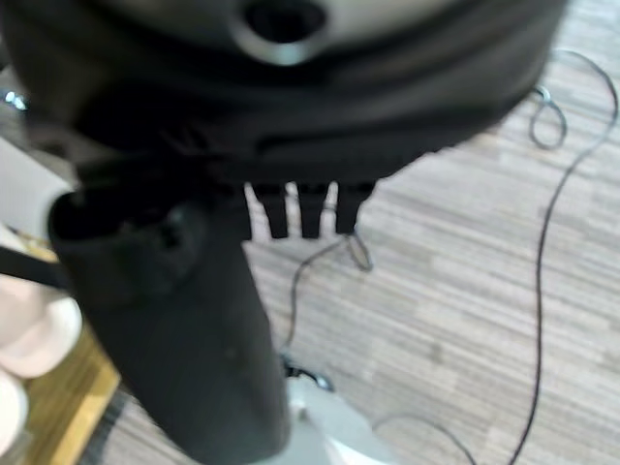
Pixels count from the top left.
Q1. Of the point at (463, 84) and the point at (601, 109), which is a longer way from the camera? Answer in a sentence.
A1. Seen from the camera, of the point at (463, 84) and the point at (601, 109) the further one is the point at (601, 109).

Q2. what is distance of the point at (123, 429) to the camera
Answer in a sentence.
A2. The depth of the point at (123, 429) is 51.8cm.

Q3. Estimate how far from the lens the point at (381, 386) is. Answer in a sentence.
A3. The distance from the camera to the point at (381, 386) is 49.6cm.

Q4. Could you tell me how far apart the point at (463, 84) and the point at (601, 109) really are? Answer in a sentence.
A4. From the point at (463, 84) to the point at (601, 109) it is 86.5cm.

Q5. Using depth, how far is the point at (225, 256) from the point at (123, 429)? Answer in a sentence.
A5. The vector from the point at (225, 256) to the point at (123, 429) has a length of 62.8cm.

Q6. Determine whether the point at (412, 286) or the point at (153, 398) is closer to the camera. Answer in a sentence.
A6. In this photo, of the point at (412, 286) and the point at (153, 398), the one closer to the camera is the point at (153, 398).

Q7. Estimate the camera's range to the point at (225, 256). Answer in a sentence.
A7. Measured from the camera, the point at (225, 256) is 8.2cm away.

Q8. Checking: how far is the point at (412, 286) from the point at (153, 398)? Answer in a sentence.
A8. Taking depth into account, the point at (412, 286) and the point at (153, 398) are 51.7cm apart.

